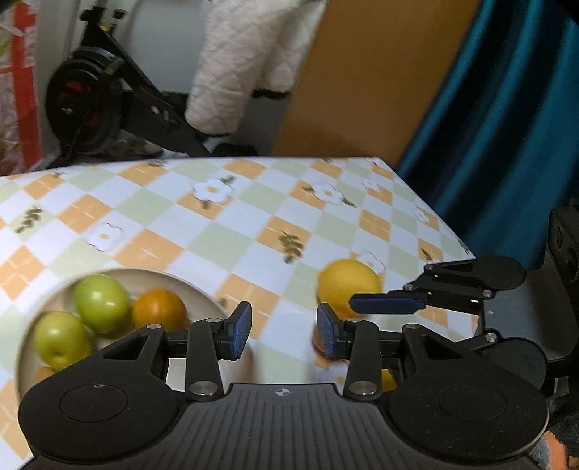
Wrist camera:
<question>Give me the range from the camera to pixel (281,379). Round it. Say it as you would aloud.</question>
<answer>eight inches</answer>
<question>depth of pixel (400,174)
Round it. Say it as you would aloud.</question>
<answer>twenty-six inches</answer>
<question>Pixel (163,287) is how far from the camera? Round it. Say it as you would aloud.</question>
<answer>eight inches</answer>
<question>Less than 6 inches between the lens and pixel (191,202)?</question>
<answer>no</answer>
<question>Work out how far pixel (400,174) is from pixel (163,287). Round it. Say it as you would aloud.</question>
<answer>twenty-six inches</answer>
<question>What's the spatial distance between pixel (281,379) and pixel (394,106)? Round it. Say it as you would aloud.</question>
<answer>twenty-four inches</answer>
